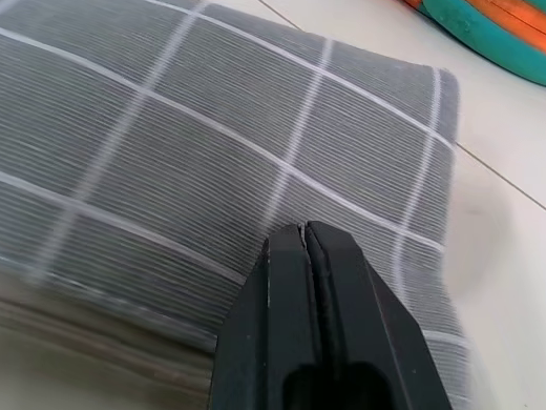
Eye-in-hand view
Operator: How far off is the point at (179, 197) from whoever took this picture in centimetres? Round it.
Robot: around 9cm
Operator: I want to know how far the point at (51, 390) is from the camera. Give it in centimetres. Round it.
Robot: around 8cm
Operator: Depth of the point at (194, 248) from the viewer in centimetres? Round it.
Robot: around 9cm
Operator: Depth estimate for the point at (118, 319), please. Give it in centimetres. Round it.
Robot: around 8cm
